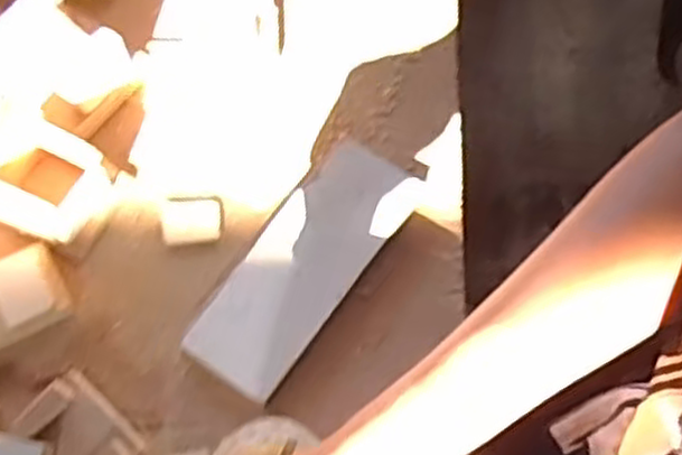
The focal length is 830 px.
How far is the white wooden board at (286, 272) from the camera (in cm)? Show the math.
Edge pixels: (384, 158), (219, 375)
Actual size ≈ 18.7 cm
Size in the image = √((384 − 219)² + (375 − 158)²) = 273 px
Depth = focal length × actual size ÷ size in the image = 830 × 18.7 ÷ 273 = 56.9 cm
